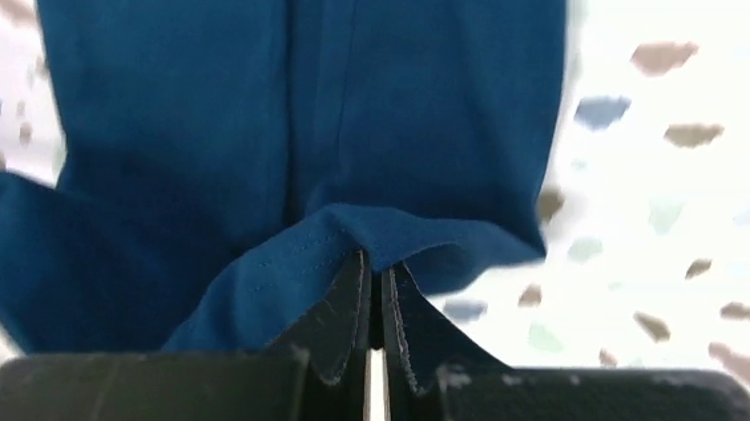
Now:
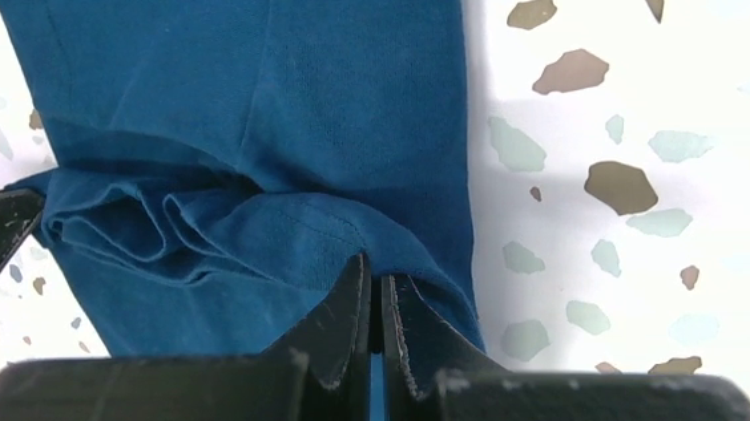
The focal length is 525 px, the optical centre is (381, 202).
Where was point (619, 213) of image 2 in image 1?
out of view
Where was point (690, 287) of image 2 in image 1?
out of view
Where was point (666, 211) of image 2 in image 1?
out of view
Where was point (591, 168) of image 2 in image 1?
out of view
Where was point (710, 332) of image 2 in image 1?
out of view
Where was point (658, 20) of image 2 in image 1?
out of view
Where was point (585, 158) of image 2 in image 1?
out of view
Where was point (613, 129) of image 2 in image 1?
out of view
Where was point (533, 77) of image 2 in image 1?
out of view
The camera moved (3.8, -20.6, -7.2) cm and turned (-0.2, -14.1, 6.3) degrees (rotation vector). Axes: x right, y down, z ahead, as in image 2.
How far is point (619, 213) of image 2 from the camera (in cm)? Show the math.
In image 1: out of view, so can't triangulate
Estimated depth ≈ 16.1 cm
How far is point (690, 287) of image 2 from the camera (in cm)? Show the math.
In image 1: out of view, so can't triangulate
Estimated depth ≈ 16.1 cm
